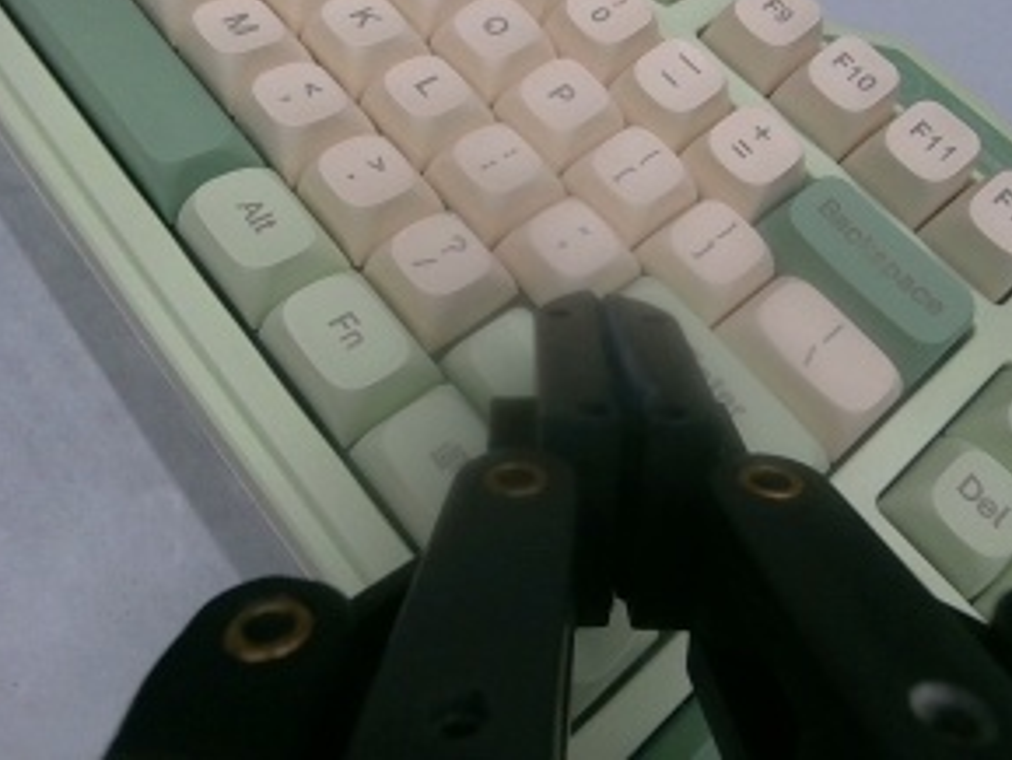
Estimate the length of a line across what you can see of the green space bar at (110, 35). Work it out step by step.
Actual size ≈ 1.7 cm
Opposite edges: (60, 76), (142, 10)
Size in the image = √((142 - 60)² + (76 - 10)²) = 105 px
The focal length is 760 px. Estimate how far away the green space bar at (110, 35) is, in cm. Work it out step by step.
Depth = focal length × actual size / size in the image = 760 × 1.7 / 105 = 12.3 cm
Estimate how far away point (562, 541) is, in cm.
6.2
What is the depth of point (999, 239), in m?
0.128
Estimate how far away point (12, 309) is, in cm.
12.9
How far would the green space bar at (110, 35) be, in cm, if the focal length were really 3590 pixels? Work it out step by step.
Depth = focal length × actual size / size in the image = 3590 × 1.7 / 105 = 58.1 cm
